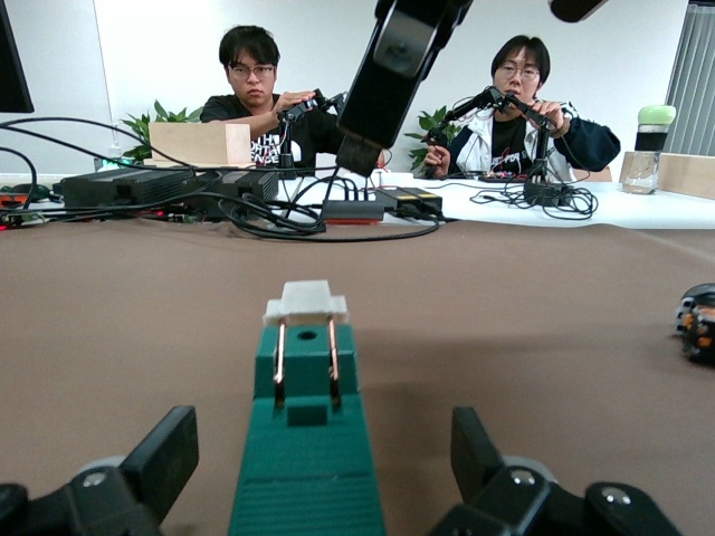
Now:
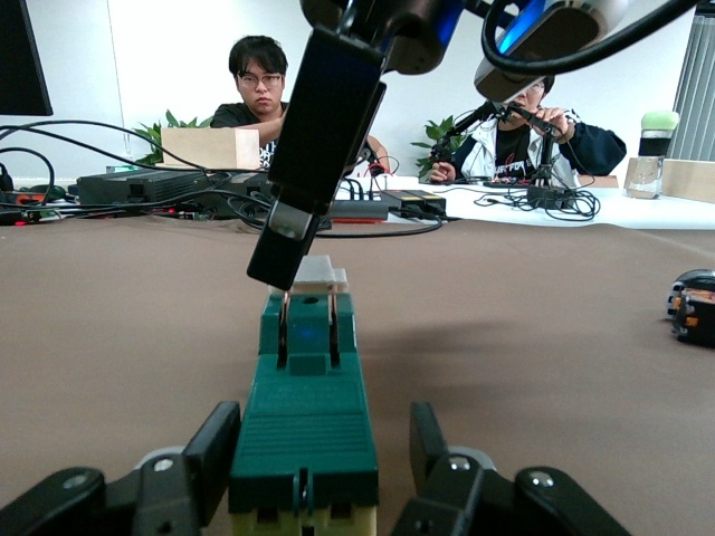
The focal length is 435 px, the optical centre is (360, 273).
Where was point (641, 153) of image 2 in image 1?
[638, 148]
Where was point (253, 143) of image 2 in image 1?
[244, 138]
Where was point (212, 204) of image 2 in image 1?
[203, 206]
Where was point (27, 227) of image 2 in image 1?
[8, 232]
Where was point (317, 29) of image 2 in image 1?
moved
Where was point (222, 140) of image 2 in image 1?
[212, 135]
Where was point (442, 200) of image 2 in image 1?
[439, 199]
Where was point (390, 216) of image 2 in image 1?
[386, 216]
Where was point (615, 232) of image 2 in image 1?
[614, 234]
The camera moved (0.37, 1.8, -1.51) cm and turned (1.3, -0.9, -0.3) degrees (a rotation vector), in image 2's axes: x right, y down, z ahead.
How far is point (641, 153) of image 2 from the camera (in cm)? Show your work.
In image 1: (638, 148)
Lens distortion: small
With the camera's turn undone = (638, 148) rotated by (-1.3, 0.9, 0.3) degrees = (647, 159)
Disparity in x = 647 - 641 = 6 px, too small to triangulate
Depth ≈ 112.4 cm
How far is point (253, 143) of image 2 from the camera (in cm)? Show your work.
In image 1: (244, 138)
Lens distortion: small
With the camera's turn undone = (244, 138) rotated by (-1.3, 0.9, 0.3) degrees = (253, 149)
Disparity in y = 149 - 143 = 6 px, too small to triangulate
Depth ≈ 110.9 cm
